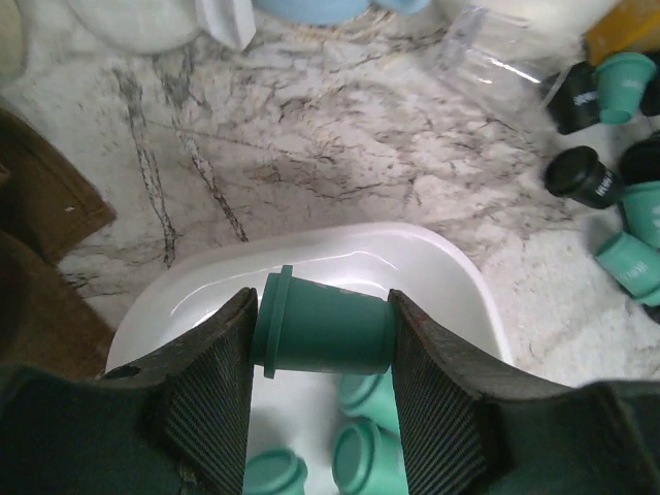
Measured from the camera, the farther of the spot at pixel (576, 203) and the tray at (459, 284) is the spot at pixel (576, 203).
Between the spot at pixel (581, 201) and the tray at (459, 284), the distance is 14.8 centimetres.
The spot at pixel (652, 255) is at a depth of 25.4 centimetres.
